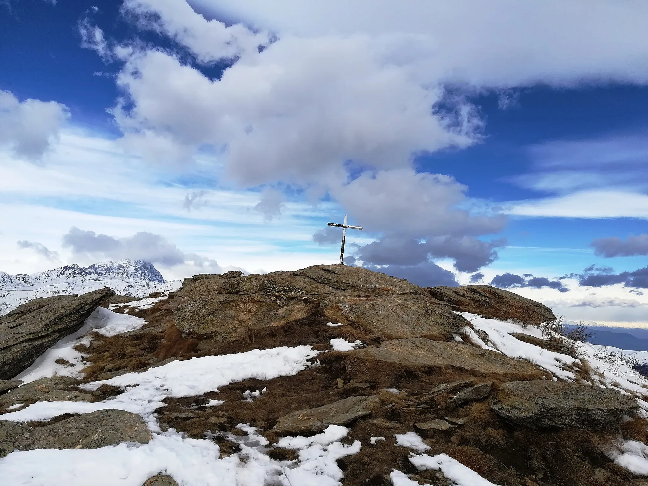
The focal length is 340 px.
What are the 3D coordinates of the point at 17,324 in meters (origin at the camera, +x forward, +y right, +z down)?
(17.36, -15.52, 4.12)

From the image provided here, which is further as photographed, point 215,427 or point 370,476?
point 215,427

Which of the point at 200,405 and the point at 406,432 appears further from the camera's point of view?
the point at 200,405

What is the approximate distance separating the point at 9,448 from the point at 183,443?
9.05 ft

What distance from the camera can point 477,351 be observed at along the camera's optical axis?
1292 cm

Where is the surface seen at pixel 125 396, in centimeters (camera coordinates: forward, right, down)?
(982, -569, 440)

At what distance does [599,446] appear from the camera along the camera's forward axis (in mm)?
6762

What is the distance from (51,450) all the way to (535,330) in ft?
64.3

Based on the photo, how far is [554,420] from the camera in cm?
698

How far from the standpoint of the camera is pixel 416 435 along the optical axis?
24.3 ft

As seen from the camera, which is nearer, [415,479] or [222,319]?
[415,479]

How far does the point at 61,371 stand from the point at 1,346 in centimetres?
270

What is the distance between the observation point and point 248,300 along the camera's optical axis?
17.7m

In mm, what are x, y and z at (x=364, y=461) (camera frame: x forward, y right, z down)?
(6477, 756, 4119)

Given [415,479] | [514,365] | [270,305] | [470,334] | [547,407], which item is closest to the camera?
[415,479]

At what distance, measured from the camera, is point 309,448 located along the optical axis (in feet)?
22.9

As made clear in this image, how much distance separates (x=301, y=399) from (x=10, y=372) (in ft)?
43.4

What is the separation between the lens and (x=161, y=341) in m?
17.1

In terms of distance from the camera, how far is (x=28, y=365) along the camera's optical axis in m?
15.1

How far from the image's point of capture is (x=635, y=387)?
42.2ft

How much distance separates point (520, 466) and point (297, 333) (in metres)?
9.96

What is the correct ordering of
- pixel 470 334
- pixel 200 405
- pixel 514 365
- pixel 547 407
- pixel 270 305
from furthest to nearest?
pixel 270 305
pixel 470 334
pixel 514 365
pixel 200 405
pixel 547 407

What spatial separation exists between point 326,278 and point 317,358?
8314 millimetres
